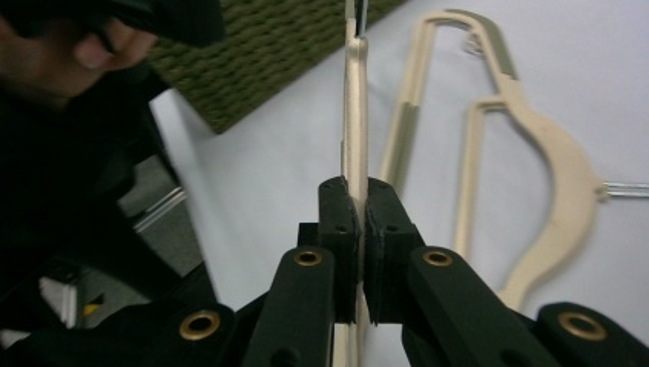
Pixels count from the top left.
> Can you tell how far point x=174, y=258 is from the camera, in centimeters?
Point x=174, y=258 sits 117.1 centimeters from the camera.
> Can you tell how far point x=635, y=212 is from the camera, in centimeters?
Point x=635, y=212 sits 17.9 centimeters from the camera.
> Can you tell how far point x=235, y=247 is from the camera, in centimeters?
Point x=235, y=247 sits 27.0 centimeters from the camera.
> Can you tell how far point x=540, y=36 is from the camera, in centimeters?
Point x=540, y=36 sits 27.8 centimeters from the camera.
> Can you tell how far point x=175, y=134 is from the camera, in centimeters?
Point x=175, y=134 sits 40.9 centimeters from the camera.
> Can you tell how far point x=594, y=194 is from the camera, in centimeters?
Point x=594, y=194 sits 19.1 centimeters from the camera.
